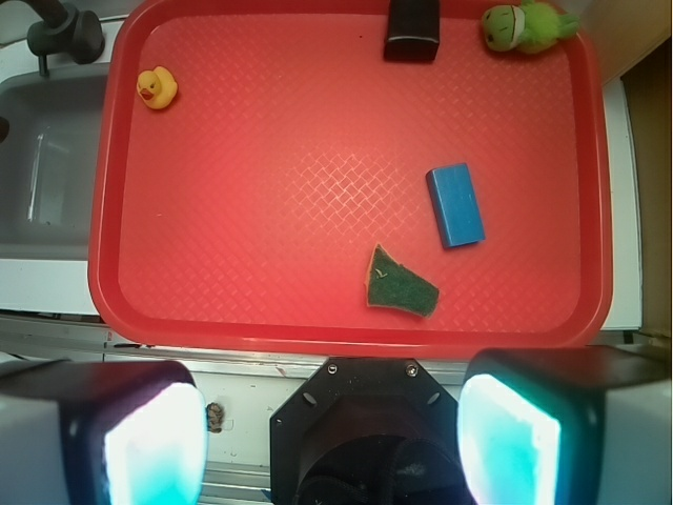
Quick one: depth of the blue block at (455, 203)? Close to 26.2 cm.
If I drew a straight line from the blue block at (455, 203) to the surface at (29, 315), how long would it be? Roughly 37.9 cm in a straight line.
What's the camera's distance to the surface at (299, 117)? Roughly 28.8 cm.
How distant is the surface at (299, 117) from the surface at (508, 334)? It comes to 24.4 cm.
Give the depth of the surface at (29, 315) relative to the camera. 29.4 cm or so.
What distance separates the surface at (659, 254) from the camera? Estimated at 26.0 cm.
